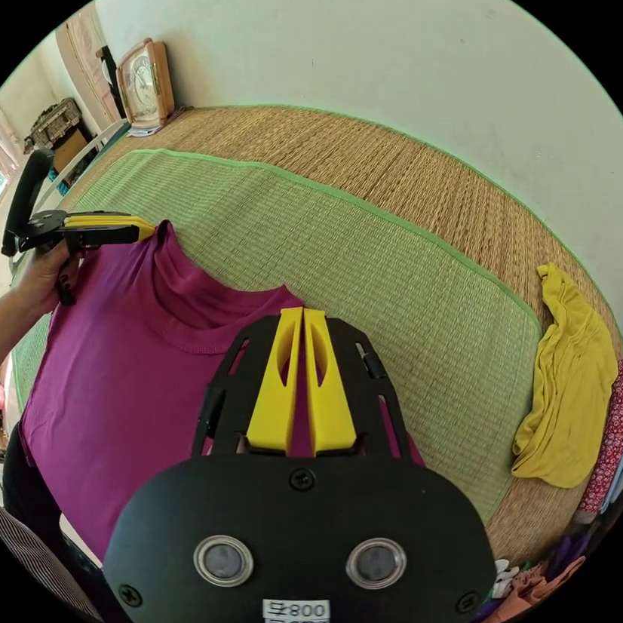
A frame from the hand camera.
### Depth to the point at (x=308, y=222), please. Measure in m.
It's roughly 0.236 m from the lens.

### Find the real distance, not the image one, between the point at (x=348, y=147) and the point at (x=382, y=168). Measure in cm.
I get 7.4 cm.

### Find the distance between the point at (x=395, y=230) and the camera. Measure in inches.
I'd say 8.9 in.

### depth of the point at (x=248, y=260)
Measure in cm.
It's 22.3 cm away.

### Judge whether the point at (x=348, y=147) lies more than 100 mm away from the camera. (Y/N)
Y

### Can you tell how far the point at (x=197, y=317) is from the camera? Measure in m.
Depth: 0.198 m.

